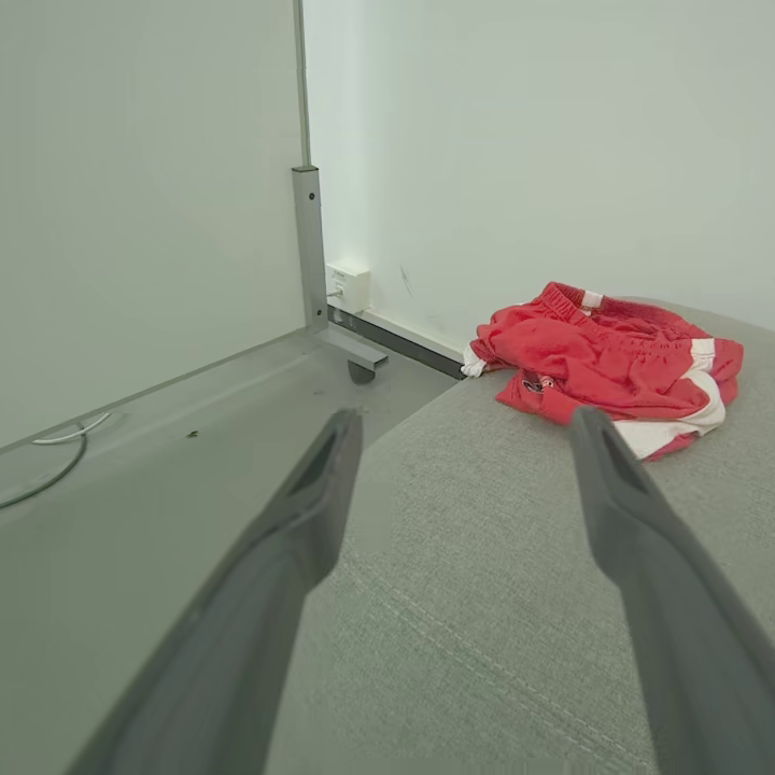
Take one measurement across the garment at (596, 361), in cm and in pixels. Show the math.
Actual size ≈ 18.9 cm
Edge pixels: (491, 320), (726, 412)
Apparent size = √((726 − 491)² + (412 − 320)²) = 252 px
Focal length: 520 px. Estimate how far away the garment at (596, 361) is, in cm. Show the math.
Depth = focal length × actual size / apparent size = 520 × 18.9 / 252 = 39.0 cm
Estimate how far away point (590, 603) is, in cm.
26.3
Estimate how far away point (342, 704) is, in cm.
24.7
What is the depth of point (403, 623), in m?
0.265
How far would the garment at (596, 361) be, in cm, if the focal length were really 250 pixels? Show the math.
Depth = focal length × actual size / apparent size = 250 × 18.9 / 252 = 18.8 cm
